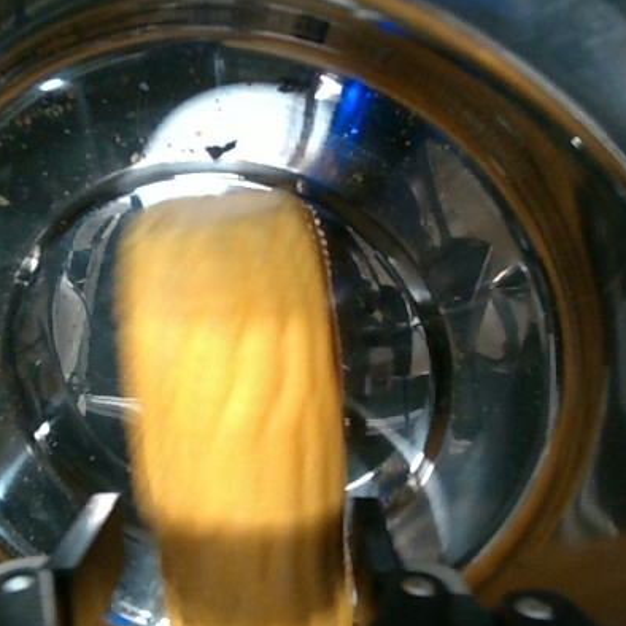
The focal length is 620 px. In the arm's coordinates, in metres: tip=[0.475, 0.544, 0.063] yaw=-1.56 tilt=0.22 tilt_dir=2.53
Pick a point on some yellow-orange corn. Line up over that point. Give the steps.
Yellow-orange corn: pixel (229, 398)
Spot straight below the gripper: (240, 528)
Gap right in the image ≈ 0.002 m
Gap up in the image ≈ 0.046 m
Image right, in the arm's axes = (cos(yaw), sin(yaw)) = (cos(-1.56), sin(-1.56)) = (0.011, -1.000)
Image up, in the arm's axes = (-sin(yaw), cos(yaw)) = (1.000, 0.011)
Move = gap right × image right + gap up × image up = 0.002 × (0.011, -1.000) + 0.046 × (1.000, 0.011) = (0.046, -0.001) m
New position = tip + move = (0.475, 0.544) + (0.046, -0.001) = (0.521, 0.543) m
Length of the move = √(0.046² + (-0.001)²) = 0.046 m
Lined up before the move (within 0.02 m)? 0.046 ≥ 0.02, so no
